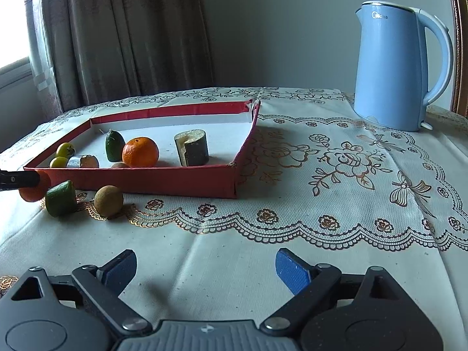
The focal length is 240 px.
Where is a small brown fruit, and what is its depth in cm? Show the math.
Position in the image: (108, 198)
Edge pixels: (100, 188), (117, 214)
Size in pixels = sqrt((117 - 100)^2 + (214 - 188)^2) = 31 px
True size ≈ 2.9 cm
Distance from the camera = focal length * true size / size in pixels = 240 * 2.9 / 31 = 22.5 cm
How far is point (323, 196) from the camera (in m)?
0.207
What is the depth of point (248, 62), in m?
1.093
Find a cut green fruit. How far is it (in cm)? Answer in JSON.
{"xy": [60, 198], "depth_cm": 21.6}
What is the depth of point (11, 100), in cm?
71.4
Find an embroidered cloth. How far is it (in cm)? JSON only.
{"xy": [322, 186], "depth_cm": 21.9}
